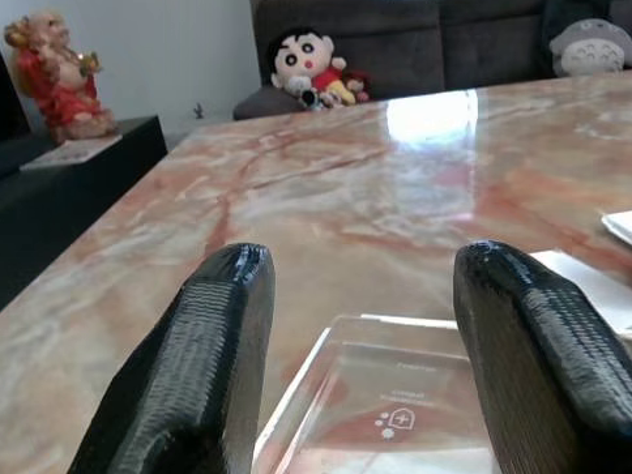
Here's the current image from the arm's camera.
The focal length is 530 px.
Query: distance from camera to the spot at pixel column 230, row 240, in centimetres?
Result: 44.3cm
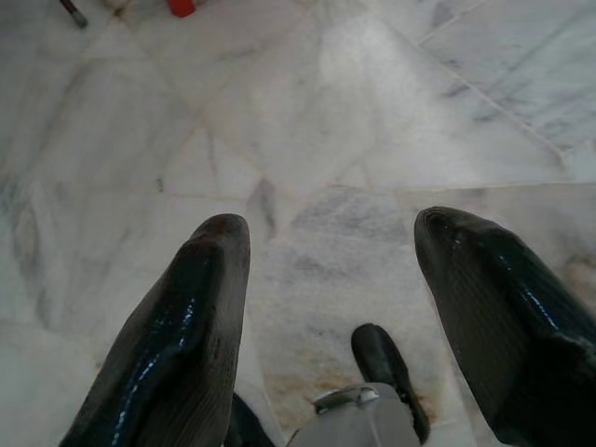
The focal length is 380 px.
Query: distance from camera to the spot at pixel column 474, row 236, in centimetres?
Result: 7.2cm
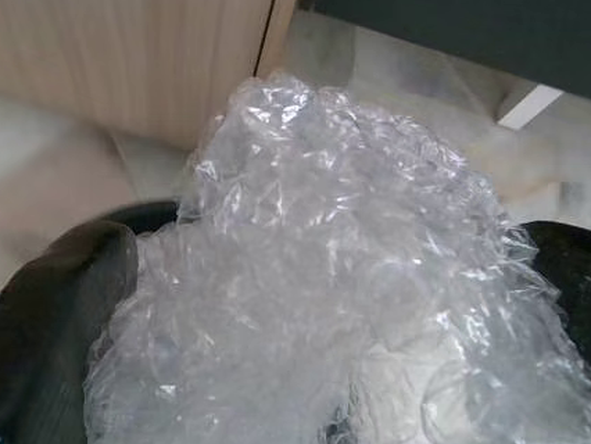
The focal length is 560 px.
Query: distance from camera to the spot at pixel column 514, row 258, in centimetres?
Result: 8.4cm
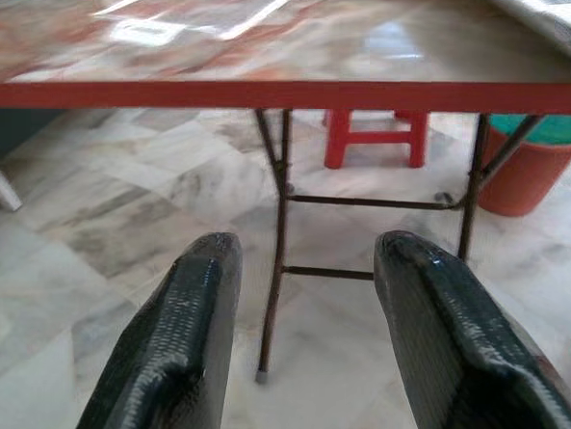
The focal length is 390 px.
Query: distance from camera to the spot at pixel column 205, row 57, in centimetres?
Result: 24.6cm
